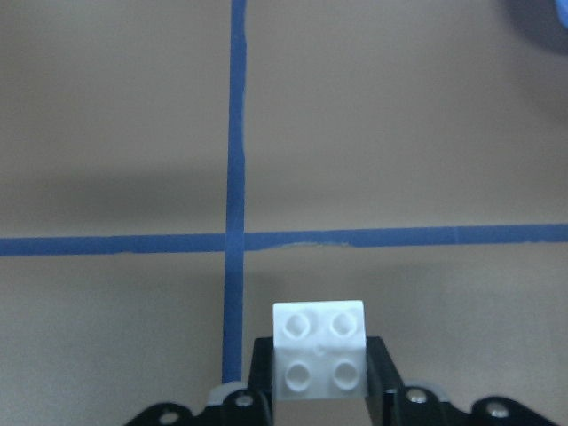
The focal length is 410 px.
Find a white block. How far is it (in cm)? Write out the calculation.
Position in the image: (320, 363)
Edge pixels: (274, 351), (365, 349)
Span in pixels = sqrt((365 - 274)^2 + (351 - 349)^2) = 91 px
True span: about 3.1 cm
Distance from the camera = focal length * true span / span in pixels = 410 * 3.1 / 91 = 14.0 cm
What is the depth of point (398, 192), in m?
0.22
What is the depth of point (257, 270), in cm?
21.4
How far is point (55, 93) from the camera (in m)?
0.24
